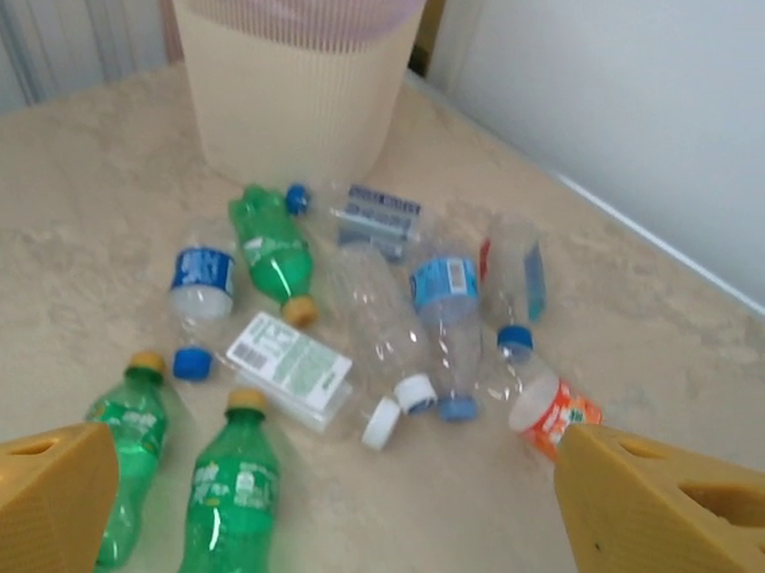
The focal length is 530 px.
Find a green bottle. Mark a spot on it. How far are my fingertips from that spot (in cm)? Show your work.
Where the fingertips would meet: at (336, 447), depth: about 9.4 cm
Green bottle: at (235, 475), depth: about 35.2 cm
Ahead = object depth - fingertip depth = 35.2 - 9.4 = 25.8 cm
Right of the fingertips: about -6.5 cm
Down from the fingertips: about 11.2 cm
Distance = sqrt(ahead^2 + right^2 + down^2) = sqrt(25.8^2 + (-6.5)^2 + 11.2^2) = 28.9 cm
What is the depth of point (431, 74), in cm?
90.0
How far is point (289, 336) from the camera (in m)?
0.450
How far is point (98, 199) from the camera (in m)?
0.589
